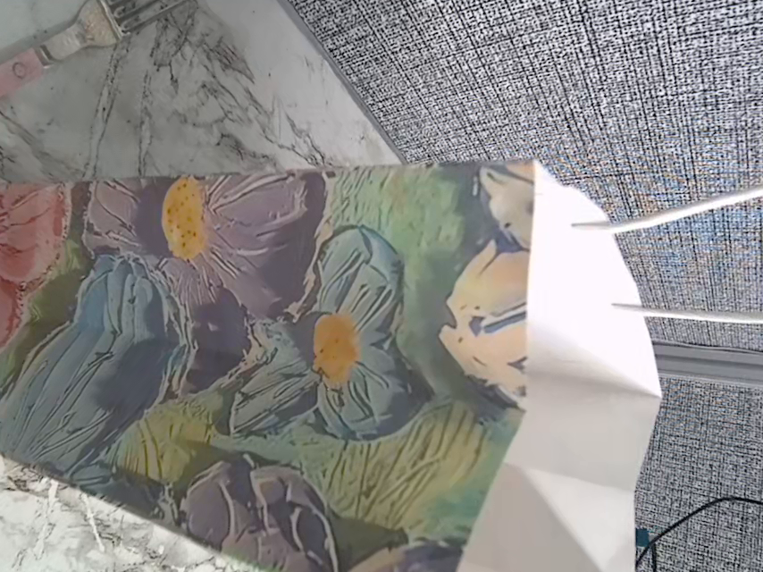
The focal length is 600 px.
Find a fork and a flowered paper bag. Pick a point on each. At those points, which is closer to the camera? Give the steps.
Fork: at (123, 8), depth ≈ 35.0 cm
Flowered paper bag: at (260, 355), depth ≈ 15.9 cm
Compare the depths: 15.9 < 35.0
Closer: flowered paper bag
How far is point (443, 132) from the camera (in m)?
0.61
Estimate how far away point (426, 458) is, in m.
0.13
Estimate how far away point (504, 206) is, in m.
0.13
